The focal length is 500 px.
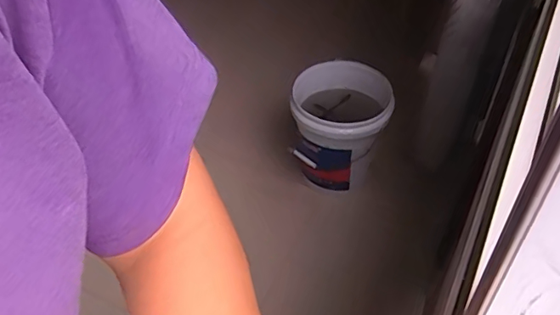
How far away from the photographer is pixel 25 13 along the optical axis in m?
0.178

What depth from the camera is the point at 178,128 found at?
0.284m

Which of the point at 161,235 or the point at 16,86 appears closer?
the point at 16,86

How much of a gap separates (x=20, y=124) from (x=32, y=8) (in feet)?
0.136

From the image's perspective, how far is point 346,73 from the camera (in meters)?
1.433

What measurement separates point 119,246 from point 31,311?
0.100 meters

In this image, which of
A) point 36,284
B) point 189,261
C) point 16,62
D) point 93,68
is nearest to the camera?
point 16,62

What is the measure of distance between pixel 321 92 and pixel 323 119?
0.760 feet

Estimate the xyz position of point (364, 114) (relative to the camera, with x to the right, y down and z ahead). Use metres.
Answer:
(0.242, -0.124, 1.420)

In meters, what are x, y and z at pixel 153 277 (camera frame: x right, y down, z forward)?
(-0.075, 0.071, 0.303)

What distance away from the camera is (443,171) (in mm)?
1407

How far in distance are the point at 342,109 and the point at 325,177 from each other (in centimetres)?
20.7

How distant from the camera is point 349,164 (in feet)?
4.366

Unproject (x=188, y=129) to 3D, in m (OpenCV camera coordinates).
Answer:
(-0.053, -0.016, 0.289)

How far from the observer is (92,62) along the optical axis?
0.218m

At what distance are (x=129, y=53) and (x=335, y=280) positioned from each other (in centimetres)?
133.4

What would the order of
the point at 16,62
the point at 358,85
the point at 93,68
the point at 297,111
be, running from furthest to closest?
the point at 358,85 → the point at 297,111 → the point at 93,68 → the point at 16,62

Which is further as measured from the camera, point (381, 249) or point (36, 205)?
point (381, 249)

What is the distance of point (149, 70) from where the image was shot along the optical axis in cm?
25.8

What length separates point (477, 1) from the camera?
3.771ft

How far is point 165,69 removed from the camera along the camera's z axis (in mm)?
273

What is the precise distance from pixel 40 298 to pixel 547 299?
22.3cm

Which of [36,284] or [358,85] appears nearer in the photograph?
[36,284]
